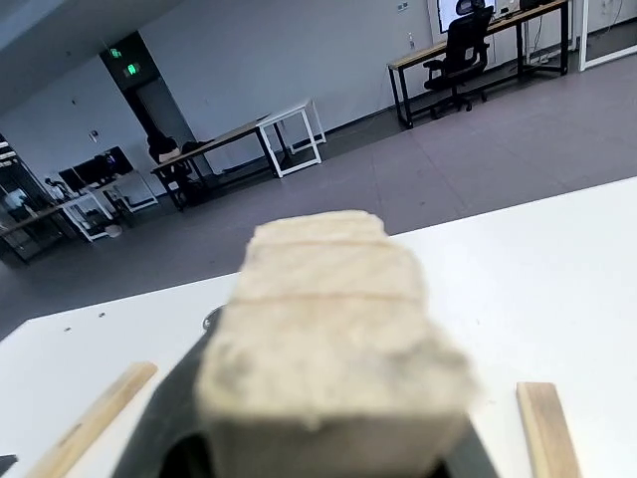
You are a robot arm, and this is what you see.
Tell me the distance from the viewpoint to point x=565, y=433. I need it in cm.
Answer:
18.8
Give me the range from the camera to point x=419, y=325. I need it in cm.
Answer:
5.4
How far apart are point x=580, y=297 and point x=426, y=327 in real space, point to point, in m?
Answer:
0.295
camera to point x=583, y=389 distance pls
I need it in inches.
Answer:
8.3
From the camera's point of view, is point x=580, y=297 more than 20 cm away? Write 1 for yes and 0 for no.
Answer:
1
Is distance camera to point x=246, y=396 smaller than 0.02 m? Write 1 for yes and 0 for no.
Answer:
0
